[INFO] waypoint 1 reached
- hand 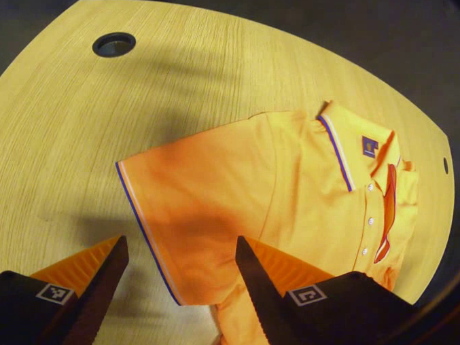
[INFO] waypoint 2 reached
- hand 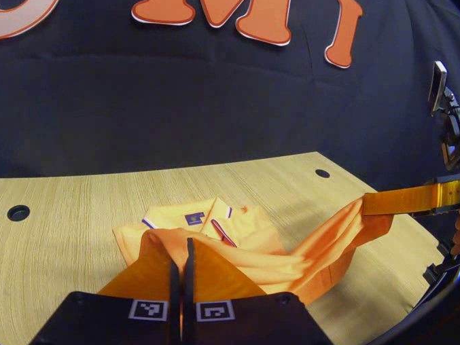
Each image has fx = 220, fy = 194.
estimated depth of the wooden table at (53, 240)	267 millimeters
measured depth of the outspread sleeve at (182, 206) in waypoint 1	172 millimeters
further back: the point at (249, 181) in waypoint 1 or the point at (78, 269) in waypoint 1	the point at (249, 181) in waypoint 1
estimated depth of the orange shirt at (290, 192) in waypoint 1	205 millimeters
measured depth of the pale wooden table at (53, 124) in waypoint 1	152 millimeters
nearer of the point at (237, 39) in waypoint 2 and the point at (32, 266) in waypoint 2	the point at (32, 266) in waypoint 2
